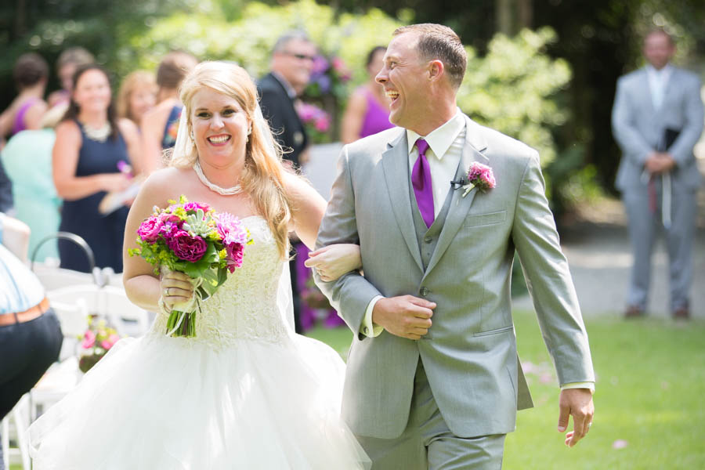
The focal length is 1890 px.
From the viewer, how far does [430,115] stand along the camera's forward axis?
6.92 metres

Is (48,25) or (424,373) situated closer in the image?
(424,373)

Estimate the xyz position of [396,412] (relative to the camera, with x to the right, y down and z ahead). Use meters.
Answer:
(0.16, 0.63, 6.77)

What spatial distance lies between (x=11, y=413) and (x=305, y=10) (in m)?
13.8

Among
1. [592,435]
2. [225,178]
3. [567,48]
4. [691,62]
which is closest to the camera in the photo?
[225,178]

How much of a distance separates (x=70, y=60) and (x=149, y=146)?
6.00 m

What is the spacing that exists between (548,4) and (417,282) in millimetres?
30234

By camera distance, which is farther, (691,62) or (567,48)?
(691,62)

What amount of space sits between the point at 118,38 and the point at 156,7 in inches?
75.0

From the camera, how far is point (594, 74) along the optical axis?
40.1 meters

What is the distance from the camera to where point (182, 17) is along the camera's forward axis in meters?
27.8

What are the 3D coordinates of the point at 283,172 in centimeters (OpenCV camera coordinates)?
(-30, -27, 822)

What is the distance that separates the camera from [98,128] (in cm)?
1526

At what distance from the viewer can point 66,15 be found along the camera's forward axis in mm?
30797

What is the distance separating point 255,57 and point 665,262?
8.01m

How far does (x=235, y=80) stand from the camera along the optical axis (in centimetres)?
770

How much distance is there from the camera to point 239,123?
301 inches

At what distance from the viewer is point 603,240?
32625 millimetres

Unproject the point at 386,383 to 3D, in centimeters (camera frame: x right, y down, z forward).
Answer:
(12, 54, 683)

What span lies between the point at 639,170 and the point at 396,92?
497 inches

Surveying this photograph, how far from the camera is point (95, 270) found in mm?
10633

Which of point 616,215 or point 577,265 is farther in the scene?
point 616,215

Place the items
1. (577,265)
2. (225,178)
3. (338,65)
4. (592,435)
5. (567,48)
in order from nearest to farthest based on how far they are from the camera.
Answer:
(225,178) → (592,435) → (338,65) → (577,265) → (567,48)
